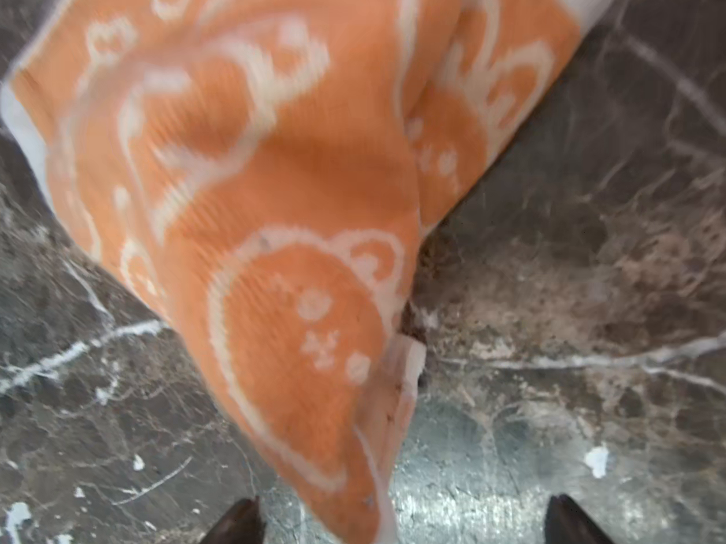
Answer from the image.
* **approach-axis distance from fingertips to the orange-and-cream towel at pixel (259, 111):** 2.9 cm
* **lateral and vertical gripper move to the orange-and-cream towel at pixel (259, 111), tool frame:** 2.9 cm to the left / 8.4 cm up
